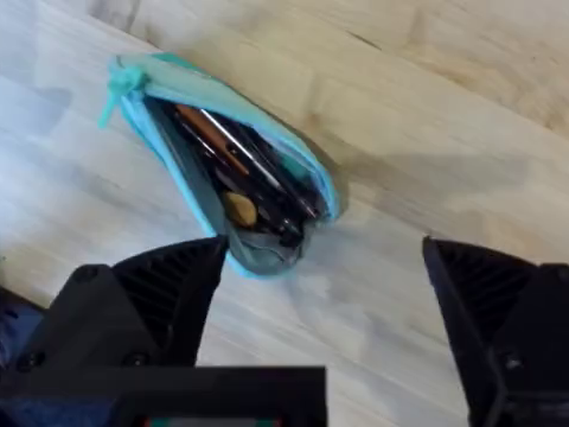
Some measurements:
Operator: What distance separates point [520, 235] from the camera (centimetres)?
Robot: 39.4 cm.
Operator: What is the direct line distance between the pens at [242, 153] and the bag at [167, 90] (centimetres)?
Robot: 8.3 cm.
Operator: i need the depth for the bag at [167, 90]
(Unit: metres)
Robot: 0.331 m.
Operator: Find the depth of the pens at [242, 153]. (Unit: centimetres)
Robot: 38.5 cm.
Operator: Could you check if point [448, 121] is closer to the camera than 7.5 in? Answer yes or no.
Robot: No.
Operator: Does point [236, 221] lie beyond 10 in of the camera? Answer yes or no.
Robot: Yes.
